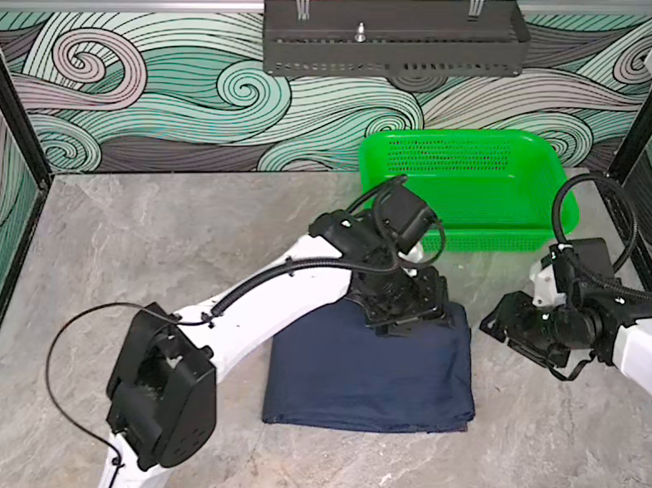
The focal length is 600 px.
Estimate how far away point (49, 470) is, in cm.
85.5
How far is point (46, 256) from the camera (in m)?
1.119
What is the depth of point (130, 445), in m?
0.554
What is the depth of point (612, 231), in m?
1.165
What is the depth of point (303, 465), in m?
0.866
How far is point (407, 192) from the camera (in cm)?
69.8
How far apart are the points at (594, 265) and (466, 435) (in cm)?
35.0
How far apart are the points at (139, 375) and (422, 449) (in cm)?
50.4
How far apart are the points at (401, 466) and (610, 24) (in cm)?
81.6
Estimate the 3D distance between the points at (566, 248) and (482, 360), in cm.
33.8
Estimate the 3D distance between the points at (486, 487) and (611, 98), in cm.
76.8
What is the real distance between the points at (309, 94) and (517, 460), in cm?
71.6
